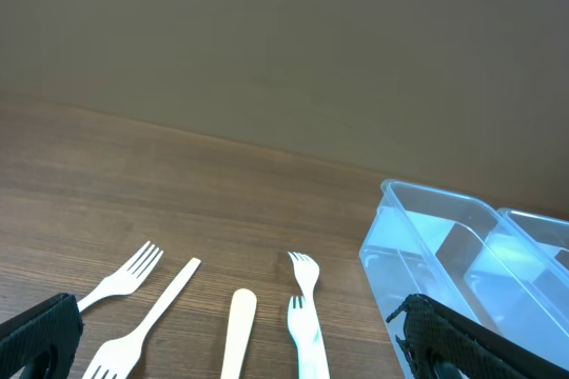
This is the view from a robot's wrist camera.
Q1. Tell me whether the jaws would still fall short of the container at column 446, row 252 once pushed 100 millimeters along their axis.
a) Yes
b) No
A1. a

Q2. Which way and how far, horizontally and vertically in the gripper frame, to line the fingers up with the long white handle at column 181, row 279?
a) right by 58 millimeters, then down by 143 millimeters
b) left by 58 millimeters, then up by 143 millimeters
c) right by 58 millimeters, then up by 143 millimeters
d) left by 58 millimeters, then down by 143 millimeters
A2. d

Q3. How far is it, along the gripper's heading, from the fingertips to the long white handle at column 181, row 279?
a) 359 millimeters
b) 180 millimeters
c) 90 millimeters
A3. b

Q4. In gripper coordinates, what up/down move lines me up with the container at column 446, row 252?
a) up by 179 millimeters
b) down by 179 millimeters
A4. b

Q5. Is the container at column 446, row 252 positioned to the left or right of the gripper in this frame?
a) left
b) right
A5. b

